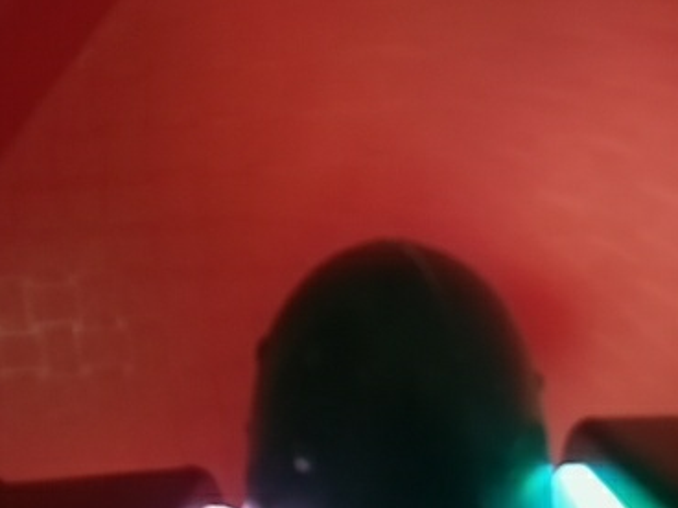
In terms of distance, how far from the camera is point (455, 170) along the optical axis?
0.344 feet

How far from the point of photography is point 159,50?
0.11 meters

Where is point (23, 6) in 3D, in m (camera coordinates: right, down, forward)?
(-0.055, -0.043, 0.106)

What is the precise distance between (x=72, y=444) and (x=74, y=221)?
0.04 m

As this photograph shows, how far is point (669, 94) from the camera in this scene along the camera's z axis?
0.10m

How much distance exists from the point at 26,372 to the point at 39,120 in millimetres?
48

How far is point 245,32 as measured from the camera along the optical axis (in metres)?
0.10

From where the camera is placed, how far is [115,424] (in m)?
0.12

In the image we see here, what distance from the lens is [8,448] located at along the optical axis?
12.4 cm

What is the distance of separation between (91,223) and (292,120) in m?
0.04

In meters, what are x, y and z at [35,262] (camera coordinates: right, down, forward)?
(-0.057, 0.002, 0.117)

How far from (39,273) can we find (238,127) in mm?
47

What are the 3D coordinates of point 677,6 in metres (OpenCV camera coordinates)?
(0.056, -0.042, 0.096)

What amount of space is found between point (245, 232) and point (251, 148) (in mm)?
15

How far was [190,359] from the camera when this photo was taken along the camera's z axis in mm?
116

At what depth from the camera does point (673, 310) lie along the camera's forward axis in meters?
0.10

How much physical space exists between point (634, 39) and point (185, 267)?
0.290 ft

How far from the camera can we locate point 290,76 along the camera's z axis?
105 mm
